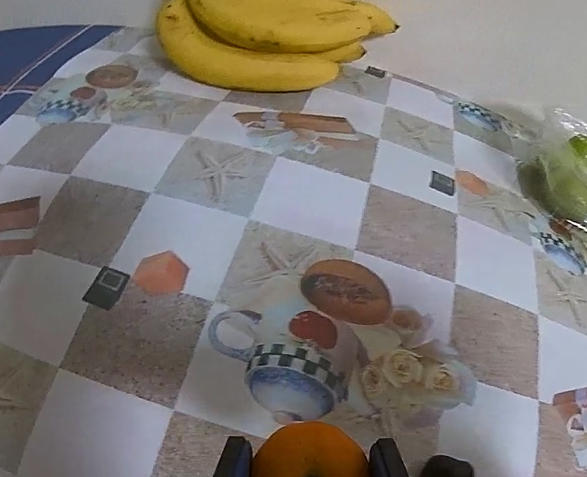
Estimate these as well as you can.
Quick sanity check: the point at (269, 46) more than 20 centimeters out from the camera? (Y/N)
Y
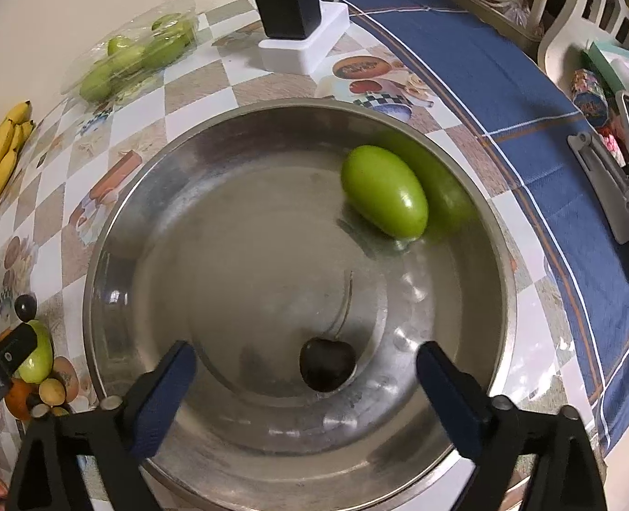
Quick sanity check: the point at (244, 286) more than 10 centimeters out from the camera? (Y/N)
Y
